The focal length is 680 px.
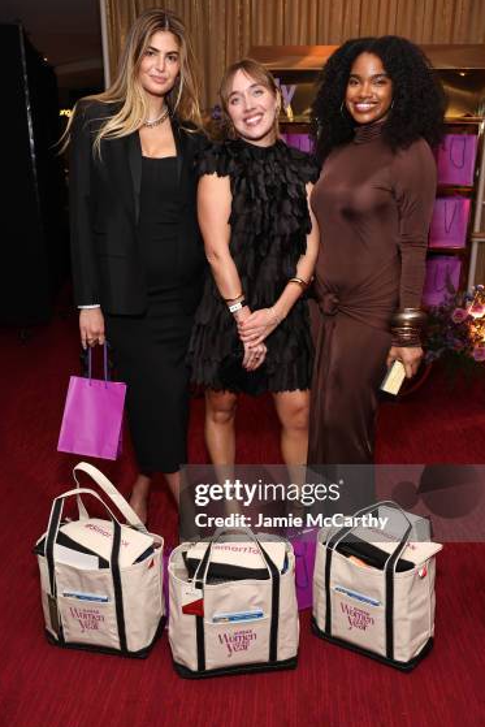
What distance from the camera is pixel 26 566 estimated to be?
8.11ft

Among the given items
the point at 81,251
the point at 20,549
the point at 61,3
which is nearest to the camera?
the point at 81,251

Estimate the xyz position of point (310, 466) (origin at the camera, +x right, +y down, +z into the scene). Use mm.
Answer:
(234, 355, 2349)

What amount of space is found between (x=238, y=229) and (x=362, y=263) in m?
0.39

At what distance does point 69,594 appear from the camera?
1.91m

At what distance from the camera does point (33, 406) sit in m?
4.07

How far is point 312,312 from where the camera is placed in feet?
7.43

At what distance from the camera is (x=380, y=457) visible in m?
3.32

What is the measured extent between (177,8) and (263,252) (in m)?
3.51

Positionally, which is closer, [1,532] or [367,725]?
[367,725]

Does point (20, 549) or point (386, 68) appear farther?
point (20, 549)

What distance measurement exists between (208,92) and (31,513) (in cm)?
334

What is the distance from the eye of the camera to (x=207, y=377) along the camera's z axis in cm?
221

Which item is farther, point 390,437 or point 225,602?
point 390,437

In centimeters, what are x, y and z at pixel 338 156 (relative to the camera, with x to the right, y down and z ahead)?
(30, -64, 211)

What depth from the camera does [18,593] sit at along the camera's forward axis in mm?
2314

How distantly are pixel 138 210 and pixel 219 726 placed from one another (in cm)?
145

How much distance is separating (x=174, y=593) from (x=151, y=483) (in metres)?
1.00

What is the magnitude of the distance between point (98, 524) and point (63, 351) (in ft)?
10.9

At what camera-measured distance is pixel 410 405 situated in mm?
4008

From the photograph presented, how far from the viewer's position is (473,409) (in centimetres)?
395

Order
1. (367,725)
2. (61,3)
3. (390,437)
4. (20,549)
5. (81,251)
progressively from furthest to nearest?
1. (61,3)
2. (390,437)
3. (20,549)
4. (81,251)
5. (367,725)

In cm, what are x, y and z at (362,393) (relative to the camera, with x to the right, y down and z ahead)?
(39, 10, 220)
